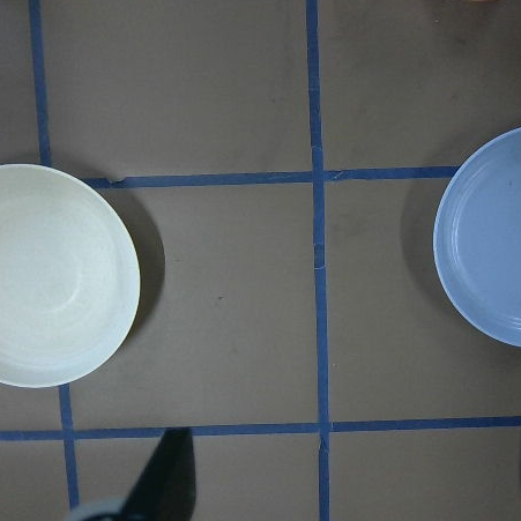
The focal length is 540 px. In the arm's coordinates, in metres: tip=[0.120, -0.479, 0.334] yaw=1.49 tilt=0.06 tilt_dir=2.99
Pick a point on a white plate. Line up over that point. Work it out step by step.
White plate: pixel (41, 272)
Where the gripper would land: (327, 285)
Error right in the image: about -0.263 m
Error up in the image: about 0.020 m
Image right, in the arm's axes = (cos(yaw), sin(yaw)) = (cos(1.49), sin(1.49)) = (0.081, 0.997)
Image up, in the arm's axes = (-sin(yaw), cos(yaw)) = (-0.997, 0.081)
Move = error right * image right + error up * image up = -0.263 * (0.081, 0.997) + 0.020 * (-0.997, 0.081) = (-0.041, -0.261) m
Target = tip + move = (0.120, -0.479) + (-0.041, -0.261) = (0.079, -0.740) m
Length of the move = sqrt((-0.041)^2 + (-0.261)^2) = 0.264 m
Lined up already (within 0.02 m)? 0.264 >= 0.02, so no
